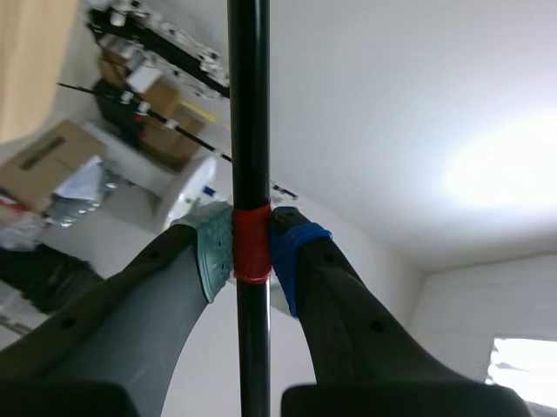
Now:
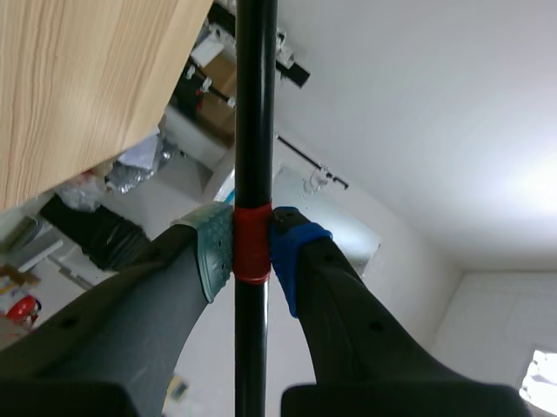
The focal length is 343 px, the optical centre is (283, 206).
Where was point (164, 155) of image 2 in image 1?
[110, 185]
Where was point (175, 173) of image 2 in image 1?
[122, 203]
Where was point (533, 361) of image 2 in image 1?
[495, 349]
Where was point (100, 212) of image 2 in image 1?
[40, 250]
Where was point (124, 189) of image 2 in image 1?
[65, 224]
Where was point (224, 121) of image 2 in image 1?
[171, 146]
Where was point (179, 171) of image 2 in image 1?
[127, 201]
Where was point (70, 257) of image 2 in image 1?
[10, 305]
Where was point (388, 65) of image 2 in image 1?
[320, 76]
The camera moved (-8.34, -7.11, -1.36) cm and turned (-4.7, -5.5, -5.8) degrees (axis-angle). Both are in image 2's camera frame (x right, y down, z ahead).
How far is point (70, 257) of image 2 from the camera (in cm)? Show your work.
Match in image 1: (10, 305)
Lens distortion: too large to triangulate
Depth by eye: about 213.0 cm
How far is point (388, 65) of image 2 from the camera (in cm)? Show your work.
Match in image 1: (320, 76)
Lens distortion: small
Without the rotation = (320, 76) rotated by (4.7, 5.5, 5.8) degrees = (371, 47)
Disparity in y = 47 - 65 = -18 px
Pixels from centre = 47 - 206 = -159 px
Depth = (focal length * move down - pixels from centre * move ahead) / disparity = (343 * (-7.11) - (-159) * (-1.36)) / (-18) = (-2438.73 - 216.24) / (-18) = -2654.97 / (-18) = 147.5 cm
